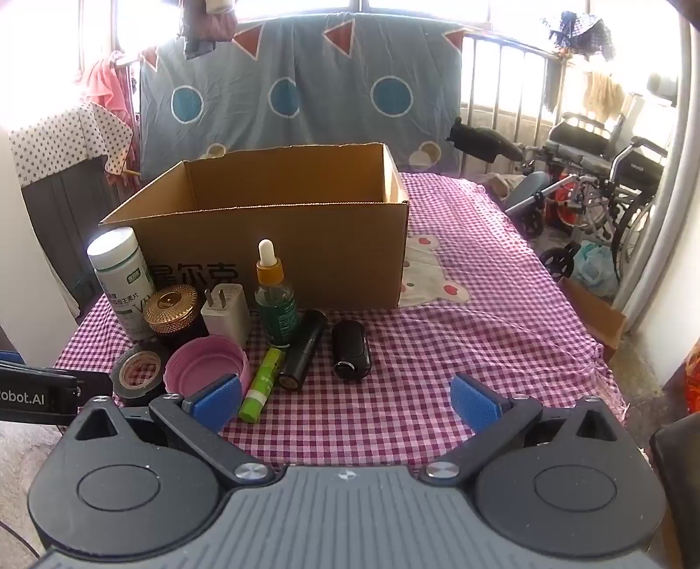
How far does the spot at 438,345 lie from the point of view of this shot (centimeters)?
approx. 27.1 cm
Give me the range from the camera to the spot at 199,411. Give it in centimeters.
approx. 8.9 cm
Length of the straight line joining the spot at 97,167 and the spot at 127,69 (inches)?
approx. 32.3 in
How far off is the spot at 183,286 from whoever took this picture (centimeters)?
approx. 27.5 cm
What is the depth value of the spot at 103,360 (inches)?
approx. 10.1 in
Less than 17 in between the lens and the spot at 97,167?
no
